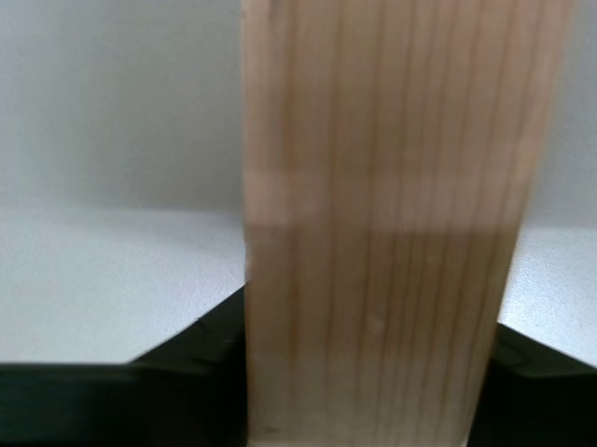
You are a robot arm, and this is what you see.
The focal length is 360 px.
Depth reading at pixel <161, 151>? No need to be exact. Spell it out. One hundred eleven millimetres.
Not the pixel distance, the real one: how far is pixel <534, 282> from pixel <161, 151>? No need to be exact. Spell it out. One hundred twenty-nine millimetres.
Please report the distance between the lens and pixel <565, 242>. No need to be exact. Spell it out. One hundred fifteen millimetres.
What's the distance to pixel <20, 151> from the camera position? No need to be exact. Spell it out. One hundred eleven millimetres.
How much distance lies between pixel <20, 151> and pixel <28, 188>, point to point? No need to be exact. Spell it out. Twelve millimetres.
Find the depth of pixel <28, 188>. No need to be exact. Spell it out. One hundred sixteen millimetres.
